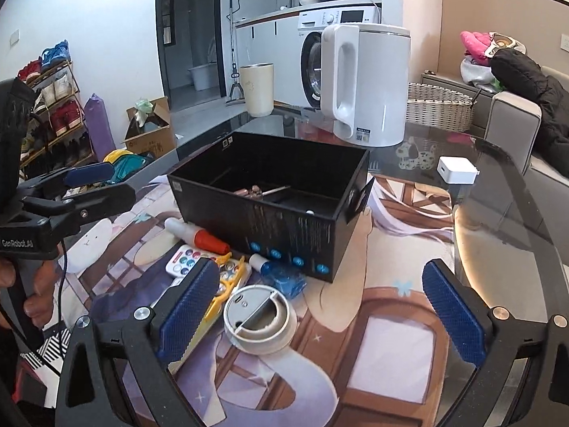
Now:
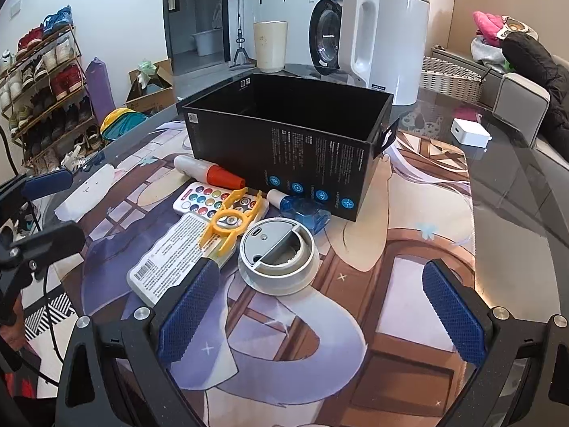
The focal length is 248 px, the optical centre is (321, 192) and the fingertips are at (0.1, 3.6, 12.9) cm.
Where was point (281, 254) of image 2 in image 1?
[261, 318]
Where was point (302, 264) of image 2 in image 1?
[278, 329]
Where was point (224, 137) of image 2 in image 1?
[206, 206]
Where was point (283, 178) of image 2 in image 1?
[263, 244]
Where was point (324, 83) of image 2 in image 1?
[300, 141]
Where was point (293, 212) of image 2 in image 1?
[272, 278]
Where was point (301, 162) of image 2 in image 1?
[275, 233]
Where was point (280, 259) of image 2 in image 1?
[259, 323]
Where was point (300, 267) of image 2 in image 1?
[277, 332]
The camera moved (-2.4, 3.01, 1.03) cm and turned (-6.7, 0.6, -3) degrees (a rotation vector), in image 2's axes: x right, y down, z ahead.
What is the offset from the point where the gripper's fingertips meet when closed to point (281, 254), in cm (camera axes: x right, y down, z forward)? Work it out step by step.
Same point in image 1: (261, 318)
Lens distortion: too large to triangulate
Depth ≈ 15.5 cm
Right of the camera ≈ -2.6 cm
Down from the camera ≈ 4.0 cm
Offset = (right, down, depth) - fingertips = (-2.6, 4.0, 15.5) - (0.1, 3.6, 12.9) = (-2.7, 0.4, 2.6) cm
Would the fingertips close on that exact spot? no
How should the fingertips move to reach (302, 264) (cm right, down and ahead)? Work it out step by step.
Same point in image 1: (278, 329)
Lens distortion: too large to triangulate
Depth ≈ 15.1 cm
Right of the camera = (x - centre x) · depth / focal length = (302 - 321) · 15.1 / 248 = -1.2 cm
Down from the camera = (y - centre y) · depth / focal length = (264 - 192) · 15.1 / 248 = 4.4 cm
Offset = (right, down, depth) - fingertips = (-1.2, 4.4, 15.1) - (0.1, 3.6, 12.9) = (-1.3, 0.8, 2.2) cm
Would the fingertips close on that exact spot? no
